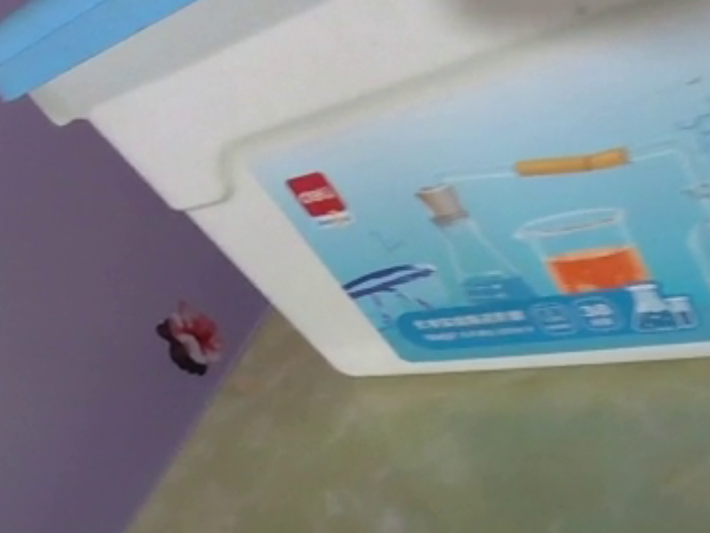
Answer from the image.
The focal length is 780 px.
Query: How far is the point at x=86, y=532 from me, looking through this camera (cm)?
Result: 39 centimetres
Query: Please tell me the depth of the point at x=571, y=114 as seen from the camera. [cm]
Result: 18 centimetres
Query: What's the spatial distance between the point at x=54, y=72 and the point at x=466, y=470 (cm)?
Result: 17 centimetres
